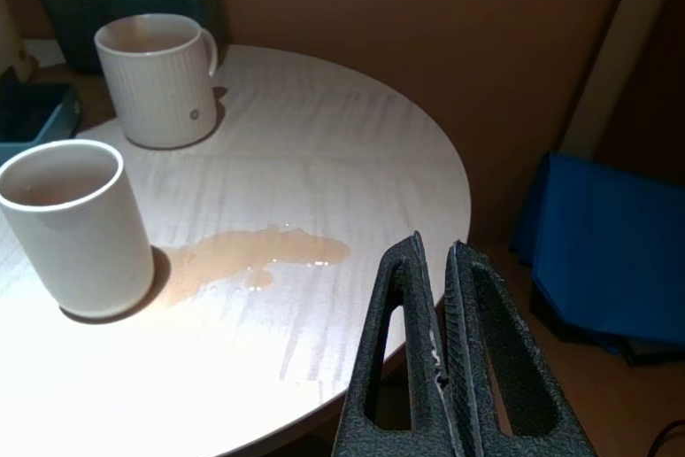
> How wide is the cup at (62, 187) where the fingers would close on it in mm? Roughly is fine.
70 millimetres.
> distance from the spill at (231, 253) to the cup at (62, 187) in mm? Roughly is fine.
122 millimetres.
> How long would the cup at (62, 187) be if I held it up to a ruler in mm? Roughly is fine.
117 millimetres.
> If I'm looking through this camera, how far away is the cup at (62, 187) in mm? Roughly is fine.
371 millimetres.
